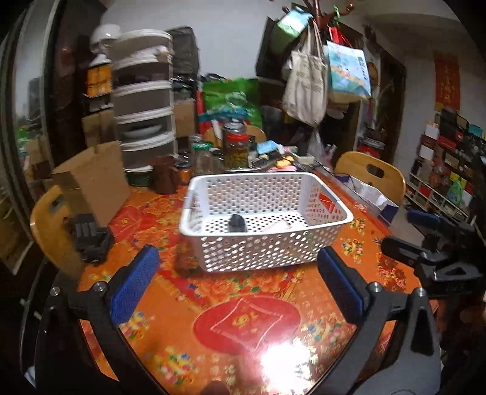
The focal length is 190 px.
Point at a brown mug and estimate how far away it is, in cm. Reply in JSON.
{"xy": [162, 179], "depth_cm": 57.7}
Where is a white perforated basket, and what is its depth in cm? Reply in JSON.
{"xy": [264, 255], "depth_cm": 30.5}
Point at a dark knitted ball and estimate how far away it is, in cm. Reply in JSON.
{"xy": [237, 224], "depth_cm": 36.8}
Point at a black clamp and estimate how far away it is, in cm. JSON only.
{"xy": [90, 239], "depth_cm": 31.9}
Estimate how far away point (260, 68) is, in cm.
84.6
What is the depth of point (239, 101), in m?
1.080
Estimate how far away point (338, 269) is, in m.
0.082
